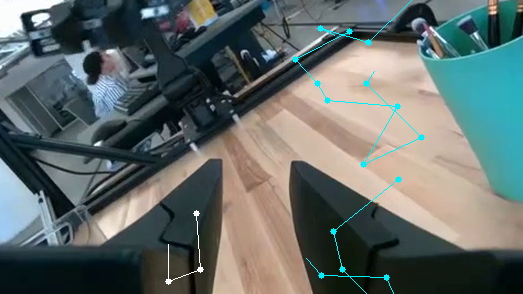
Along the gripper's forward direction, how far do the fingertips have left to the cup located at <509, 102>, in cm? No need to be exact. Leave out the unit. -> 12
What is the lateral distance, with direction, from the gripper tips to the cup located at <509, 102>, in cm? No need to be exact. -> right: 17
